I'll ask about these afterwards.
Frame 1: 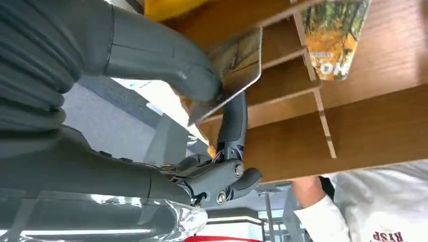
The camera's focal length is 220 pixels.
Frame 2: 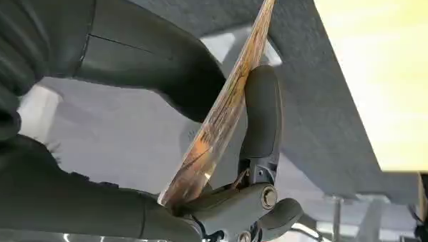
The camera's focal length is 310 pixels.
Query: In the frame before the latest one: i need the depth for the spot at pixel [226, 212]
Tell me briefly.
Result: Roughly 512 centimetres from the viewpoint.
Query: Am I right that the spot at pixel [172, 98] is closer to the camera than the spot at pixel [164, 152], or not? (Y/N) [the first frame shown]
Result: Y.
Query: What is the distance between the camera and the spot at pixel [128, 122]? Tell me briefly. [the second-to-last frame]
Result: Approximately 183 centimetres.
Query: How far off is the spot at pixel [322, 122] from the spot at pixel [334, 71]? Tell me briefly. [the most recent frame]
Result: Roughly 58 centimetres.
